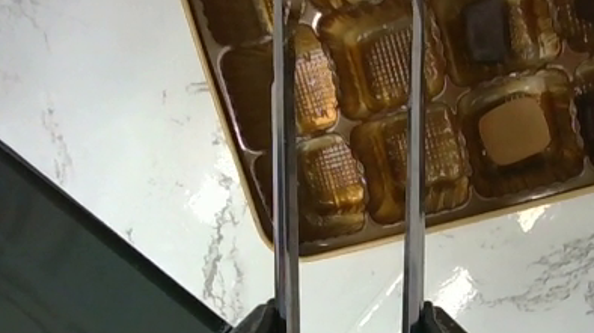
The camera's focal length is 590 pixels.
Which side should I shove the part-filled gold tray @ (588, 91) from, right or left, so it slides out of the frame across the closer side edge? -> left
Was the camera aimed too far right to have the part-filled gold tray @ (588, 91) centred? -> no
